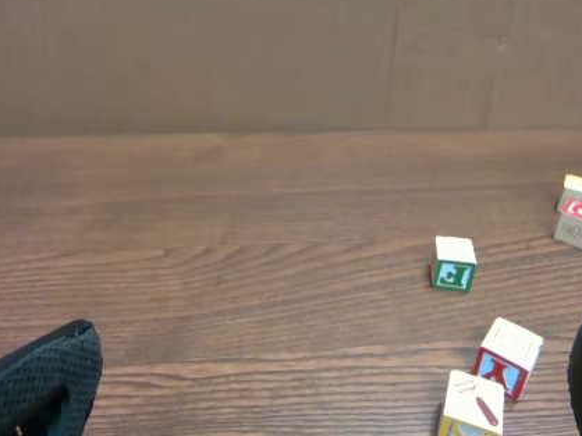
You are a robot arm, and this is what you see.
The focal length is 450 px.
Before grasping, in my camera's picture, do I need to go up or down to point straight at the lowest block located at 472,410? Down
how far in front of the tool tip is the lowest block located at 472,410, along the approach 8.8 centimeters
How far do the fingertips need to slide left or right to match up with the lowest block located at 472,410? Right 7.5 centimeters
